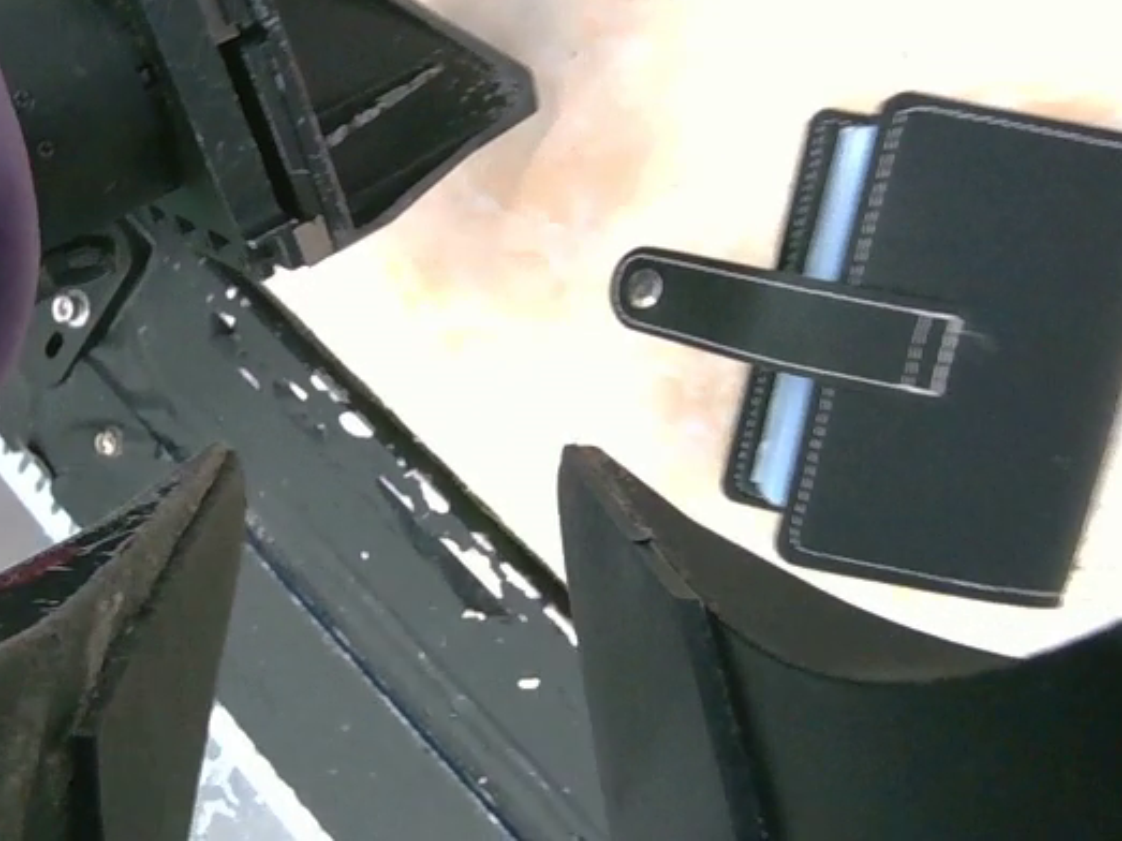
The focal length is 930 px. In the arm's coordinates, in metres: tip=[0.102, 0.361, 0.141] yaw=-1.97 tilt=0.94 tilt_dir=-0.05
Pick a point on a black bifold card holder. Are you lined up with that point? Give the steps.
Black bifold card holder: at (938, 327)
Where the gripper would land if it went straight down: (603, 403)
Offset right in the picture: about 0.084 m
Offset up in the picture: about 0.021 m
Picture right, in the arm's axes = (cos(yaw), sin(yaw)) = (cos(-1.97), sin(-1.97)) = (-0.389, -0.921)
Picture up, in the arm's axes = (-sin(yaw), cos(yaw)) = (0.921, -0.389)
Move = offset right * picture right + offset up * picture up = 0.084 * (-0.389, -0.921) + 0.021 * (0.921, -0.389) = (-0.013, -0.086) m
New position = tip + move = (0.102, 0.361) + (-0.013, -0.086) = (0.089, 0.275) m
Distance to move = sqrt((-0.013)^2 + (-0.086)^2) = 0.087 m
Lined up (within 0.02 m)? 0.087 >= 0.02, so no
